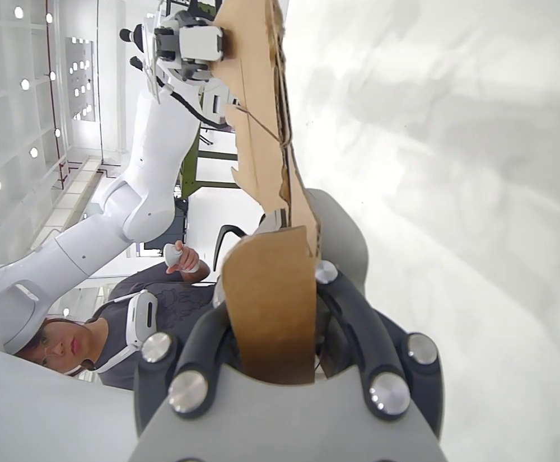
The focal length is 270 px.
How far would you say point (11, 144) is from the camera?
5.007m

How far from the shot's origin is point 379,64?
12.36 inches

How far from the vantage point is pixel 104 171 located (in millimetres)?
6292

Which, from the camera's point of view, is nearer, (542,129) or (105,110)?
(542,129)

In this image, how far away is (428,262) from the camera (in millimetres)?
275

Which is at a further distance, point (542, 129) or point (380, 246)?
point (380, 246)

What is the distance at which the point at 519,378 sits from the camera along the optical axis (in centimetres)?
19.8

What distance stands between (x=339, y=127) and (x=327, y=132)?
0.036 metres

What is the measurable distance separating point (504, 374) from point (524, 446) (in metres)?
0.058

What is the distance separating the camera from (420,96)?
264 mm

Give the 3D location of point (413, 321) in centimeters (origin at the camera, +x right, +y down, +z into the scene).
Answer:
(15.2, 10.5, 30.2)

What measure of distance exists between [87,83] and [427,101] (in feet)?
26.040

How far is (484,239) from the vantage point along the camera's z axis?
0.714ft

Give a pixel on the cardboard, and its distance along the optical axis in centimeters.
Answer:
(264,282), 7.7 centimeters

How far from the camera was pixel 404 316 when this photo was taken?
0.314 m

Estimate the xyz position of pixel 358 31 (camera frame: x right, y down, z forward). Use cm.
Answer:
(10.9, -28.7, 34.3)

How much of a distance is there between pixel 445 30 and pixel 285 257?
0.304 m

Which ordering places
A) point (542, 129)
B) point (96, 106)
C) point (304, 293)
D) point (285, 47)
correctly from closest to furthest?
point (304, 293) < point (542, 129) < point (285, 47) < point (96, 106)
